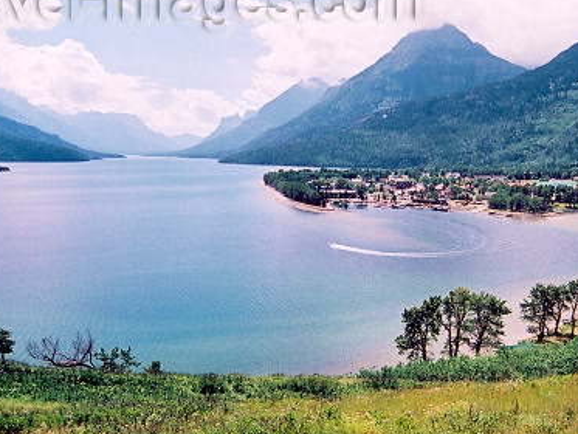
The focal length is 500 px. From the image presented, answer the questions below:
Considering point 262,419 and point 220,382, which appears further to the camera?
point 220,382

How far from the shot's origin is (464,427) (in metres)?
15.7

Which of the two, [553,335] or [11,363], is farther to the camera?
[553,335]

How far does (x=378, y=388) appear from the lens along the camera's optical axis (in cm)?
3565

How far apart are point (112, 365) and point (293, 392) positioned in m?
26.9

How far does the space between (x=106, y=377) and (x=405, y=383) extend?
26.4m

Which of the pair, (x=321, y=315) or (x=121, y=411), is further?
(x=321, y=315)

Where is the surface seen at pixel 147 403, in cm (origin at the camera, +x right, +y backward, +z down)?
(-787, -3154, 1097)

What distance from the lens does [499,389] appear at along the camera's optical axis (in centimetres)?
2311

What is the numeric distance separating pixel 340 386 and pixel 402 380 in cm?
474

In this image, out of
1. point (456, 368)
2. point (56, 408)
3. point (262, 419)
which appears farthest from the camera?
point (456, 368)

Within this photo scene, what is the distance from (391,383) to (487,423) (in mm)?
21662

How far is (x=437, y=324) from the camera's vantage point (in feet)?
197

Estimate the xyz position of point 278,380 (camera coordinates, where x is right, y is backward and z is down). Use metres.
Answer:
(-0.53, -43.14, 13.75)

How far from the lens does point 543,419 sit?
50.6ft

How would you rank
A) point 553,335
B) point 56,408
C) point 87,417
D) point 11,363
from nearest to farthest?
point 87,417 → point 56,408 → point 11,363 → point 553,335

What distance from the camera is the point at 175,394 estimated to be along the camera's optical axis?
37.8 meters

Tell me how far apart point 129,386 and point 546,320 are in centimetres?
5264

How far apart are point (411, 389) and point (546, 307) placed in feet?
135

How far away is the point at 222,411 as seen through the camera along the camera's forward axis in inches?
969

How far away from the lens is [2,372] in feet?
157

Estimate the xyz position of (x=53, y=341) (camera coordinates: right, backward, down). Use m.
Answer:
(-28.65, -69.62, 15.77)

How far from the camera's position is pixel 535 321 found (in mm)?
65208
